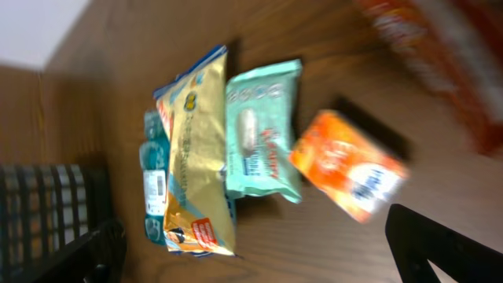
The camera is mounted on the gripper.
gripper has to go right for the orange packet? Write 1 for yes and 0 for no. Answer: 1
